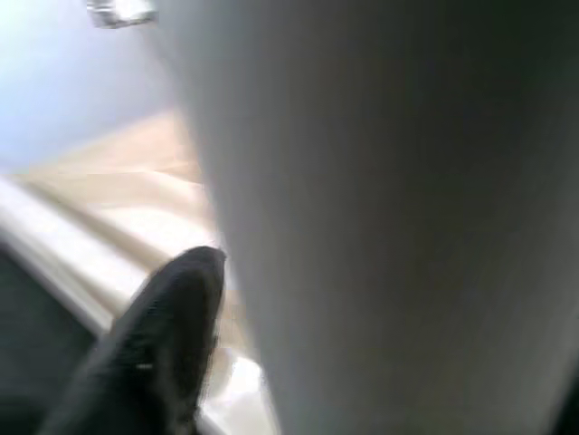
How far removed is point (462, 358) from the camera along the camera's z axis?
0.203ft

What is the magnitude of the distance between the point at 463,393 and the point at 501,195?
0.136 feet

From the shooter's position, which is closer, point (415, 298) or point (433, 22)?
point (433, 22)

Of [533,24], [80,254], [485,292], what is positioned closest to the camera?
[533,24]

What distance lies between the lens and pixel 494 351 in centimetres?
6.3

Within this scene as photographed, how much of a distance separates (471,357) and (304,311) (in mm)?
30

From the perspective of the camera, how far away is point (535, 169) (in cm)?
4.1

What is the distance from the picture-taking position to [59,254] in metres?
0.251

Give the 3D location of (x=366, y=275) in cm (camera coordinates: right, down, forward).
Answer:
(1.2, 0.9, 5.5)

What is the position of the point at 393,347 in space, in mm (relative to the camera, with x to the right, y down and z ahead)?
(17, 21, 60)

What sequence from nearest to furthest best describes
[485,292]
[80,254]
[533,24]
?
1. [533,24]
2. [485,292]
3. [80,254]

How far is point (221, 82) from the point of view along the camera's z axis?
0.042 m

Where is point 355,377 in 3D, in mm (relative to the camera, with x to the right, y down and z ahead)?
(12, 28, 64)

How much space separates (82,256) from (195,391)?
19.9 cm

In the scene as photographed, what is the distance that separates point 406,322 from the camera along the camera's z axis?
2.25 inches

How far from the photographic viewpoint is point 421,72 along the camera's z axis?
4.5 cm

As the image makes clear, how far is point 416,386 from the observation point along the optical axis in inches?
2.55

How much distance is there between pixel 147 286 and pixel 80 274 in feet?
0.592

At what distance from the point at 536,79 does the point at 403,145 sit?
0.053 feet

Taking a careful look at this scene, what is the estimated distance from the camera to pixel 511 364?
0.219ft

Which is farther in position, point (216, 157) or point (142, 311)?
point (142, 311)

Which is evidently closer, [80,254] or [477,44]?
[477,44]
